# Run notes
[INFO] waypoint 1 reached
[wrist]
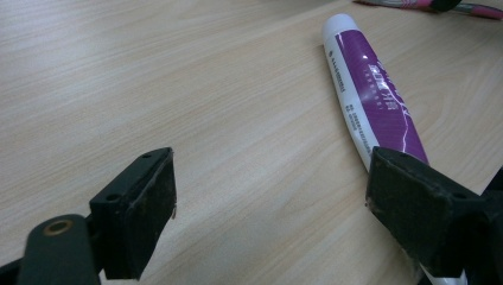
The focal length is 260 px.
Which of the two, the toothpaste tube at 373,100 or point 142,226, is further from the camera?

toothpaste tube at 373,100

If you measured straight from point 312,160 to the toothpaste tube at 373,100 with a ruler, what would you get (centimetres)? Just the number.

5.5

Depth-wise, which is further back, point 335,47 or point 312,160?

point 335,47

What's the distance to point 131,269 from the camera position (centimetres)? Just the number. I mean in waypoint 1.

6.6

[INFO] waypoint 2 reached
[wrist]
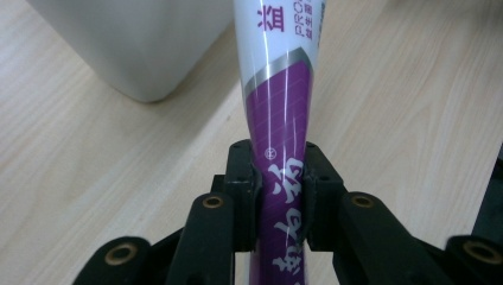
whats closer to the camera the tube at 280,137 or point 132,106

tube at 280,137

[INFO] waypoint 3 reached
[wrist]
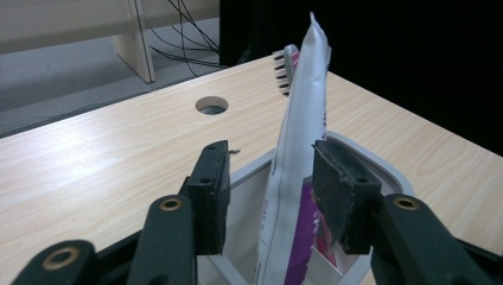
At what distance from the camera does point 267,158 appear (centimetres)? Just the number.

15.5

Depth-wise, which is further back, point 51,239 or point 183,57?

point 183,57

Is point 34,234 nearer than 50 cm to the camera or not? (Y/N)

Y

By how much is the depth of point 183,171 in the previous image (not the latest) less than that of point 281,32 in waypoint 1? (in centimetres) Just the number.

4.5

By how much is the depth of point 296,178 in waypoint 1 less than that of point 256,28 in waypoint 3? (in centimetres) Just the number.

112.9

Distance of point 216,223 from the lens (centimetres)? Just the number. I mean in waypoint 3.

7.7

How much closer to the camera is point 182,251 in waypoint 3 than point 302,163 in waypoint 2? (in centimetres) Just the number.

3.2

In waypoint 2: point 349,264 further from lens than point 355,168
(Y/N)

N

